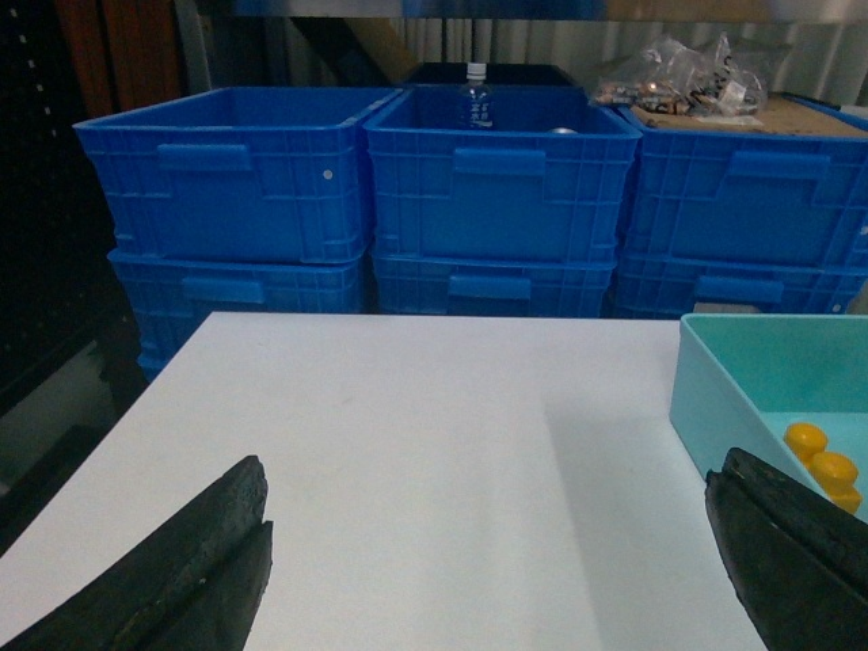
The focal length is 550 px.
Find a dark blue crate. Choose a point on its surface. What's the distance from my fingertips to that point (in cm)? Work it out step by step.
Where the fingertips would meet: pixel (492, 462), depth ≈ 10.0 cm
Dark blue crate: pixel (414, 285), depth ≈ 70.8 cm
Ahead = object depth - fingertip depth = 70.8 - 10.0 = 60.8 cm
Right of the fingertips ≈ -4.8 cm
Down from the fingertips ≈ -9.0 cm
Straight-line distance = sqrt(ahead^2 + right^2 + down^2) = sqrt(60.8^2 + (-4.8)^2 + (-9.0)^2) = 61.6 cm
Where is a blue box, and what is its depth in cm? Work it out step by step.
Location: (236, 175)
Edge pixels: (98, 175), (369, 175)
Apparent size = 369 - 98 = 271 px
Actual size ≈ 31.0 cm
Depth = focal length * actual size / apparent size = 550 * 31.0 / 271 = 62.9 cm
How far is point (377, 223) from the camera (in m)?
0.671
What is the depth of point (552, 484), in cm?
42.8
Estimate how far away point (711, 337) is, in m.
0.467
